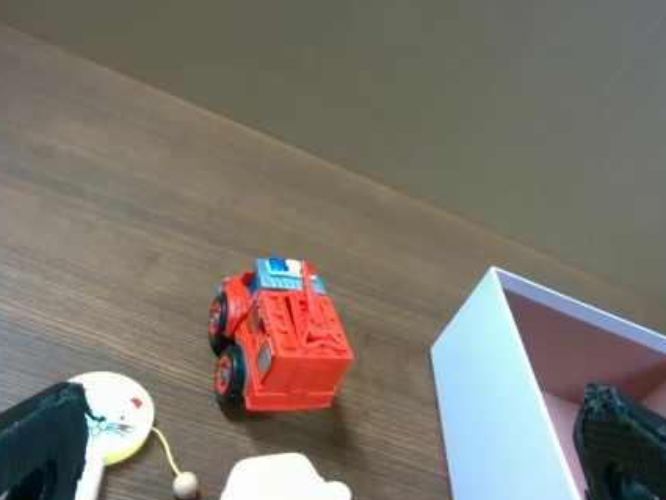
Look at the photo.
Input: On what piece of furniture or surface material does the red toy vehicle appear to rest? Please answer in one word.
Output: Wood
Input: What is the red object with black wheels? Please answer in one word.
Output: Truck
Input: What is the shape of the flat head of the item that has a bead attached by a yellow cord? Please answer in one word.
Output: Round
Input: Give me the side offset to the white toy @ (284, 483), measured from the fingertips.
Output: 0.022 m to the left or so.
